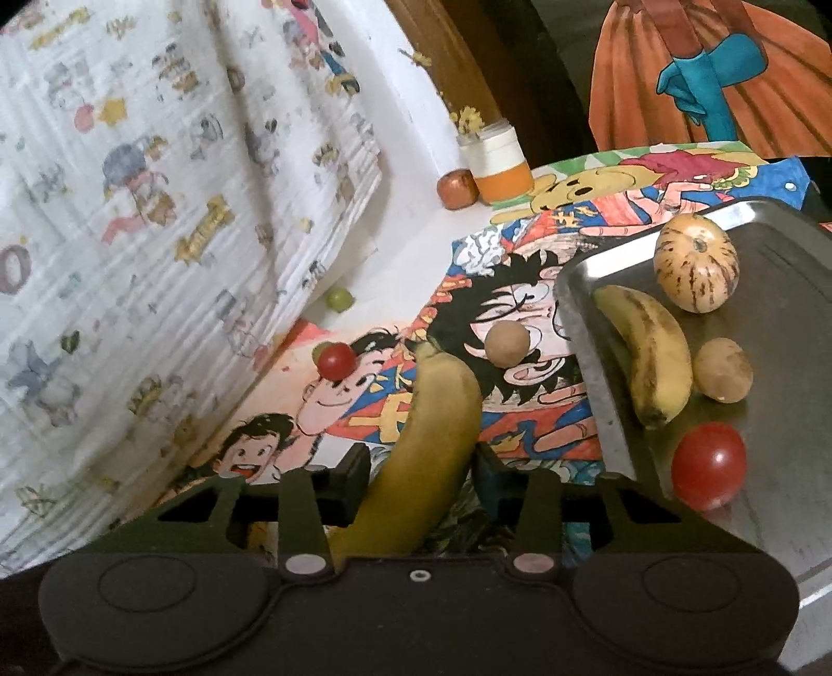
Is it accurate to tell a viewer of this photo that the green grape seen at [339, 299] sits on the left side of the brown round fruit seen at [507, 341]?
yes

If a function returns true when its first argument is farther from the camera, does `check(the striped melon, the red tomato seen at [709, 466])` return true?
yes

If the green grape seen at [339, 299] and the red tomato seen at [709, 466] were swept leftward together in the camera's view, which of the green grape seen at [339, 299] or the red tomato seen at [709, 466] would be at the back, liable to be bumped from behind?
the red tomato

Where would you grab the red tomato seen at [709, 466], its left or right side, to pull it out toward the nearest side edge of the image?
right

If a box is put right beside the striped melon on its left-hand side in the picture, is it horizontally closer to the brown round fruit seen at [507, 341] than the striped melon is?
yes

If a cord tied at the lens exactly reached the striped melon, would it be too short for the reddish-brown apple?
yes

